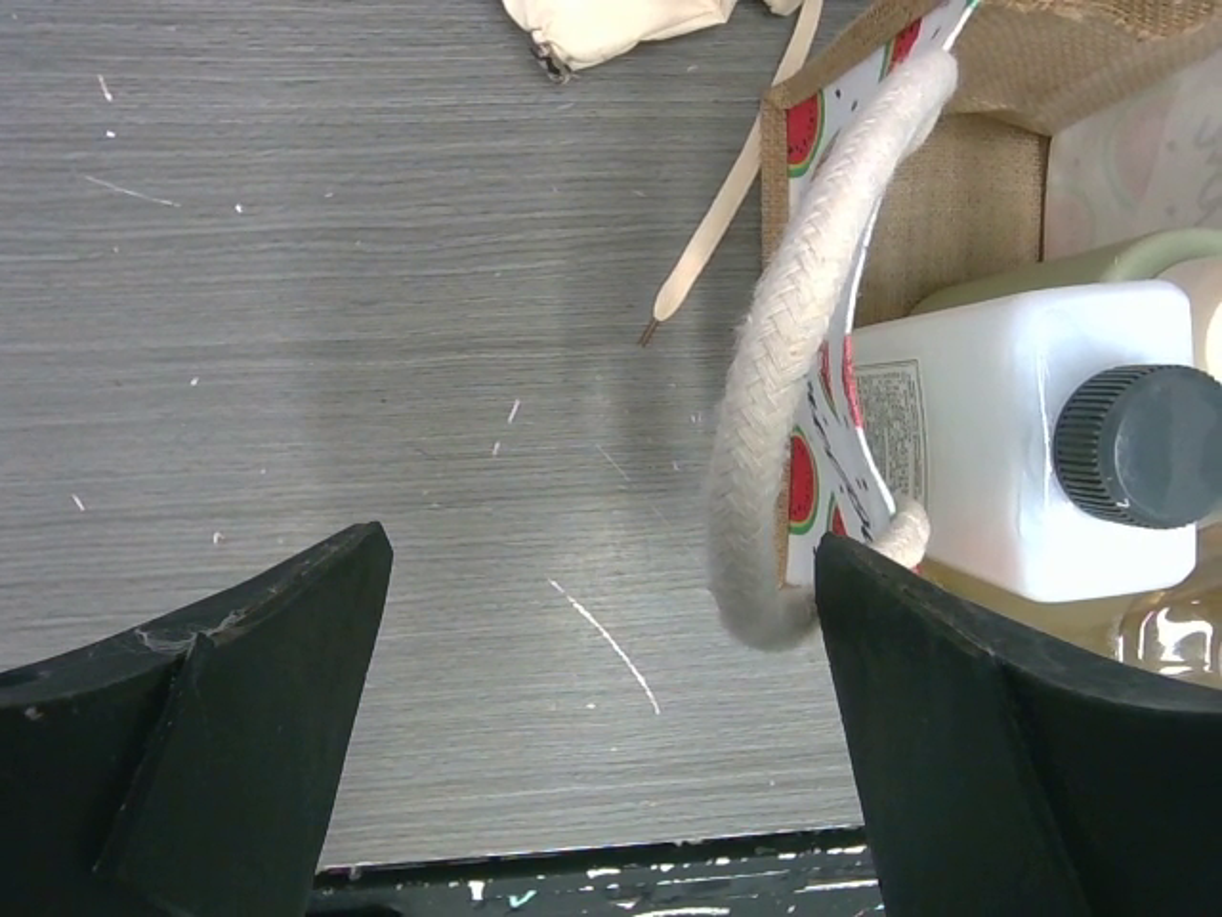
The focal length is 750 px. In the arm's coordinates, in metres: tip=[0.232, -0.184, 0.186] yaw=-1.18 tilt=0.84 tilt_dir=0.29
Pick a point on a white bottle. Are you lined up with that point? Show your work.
White bottle: at (1051, 421)
Where the gripper would land if lowered vertically: (562, 481)
Offset right in the picture ≈ 0.104 m
Offset up in the picture ≈ 0.026 m
Picture right, in the arm's axes = (cos(yaw), sin(yaw)) = (cos(-1.18), sin(-1.18)) = (0.381, -0.925)
Picture up, in the arm's axes = (-sin(yaw), cos(yaw)) = (0.925, 0.381)
Move = offset right × picture right + offset up × picture up = 0.104 × (0.381, -0.925) + 0.026 × (0.925, 0.381) = (0.064, -0.086) m
Target = tip + move = (0.232, -0.184) + (0.064, -0.086) = (0.296, -0.270) m
Distance to move = √(0.064² + (-0.086)²) = 0.107 m
Lined up (within 0.02 m)? 0.107 ≥ 0.02, so no
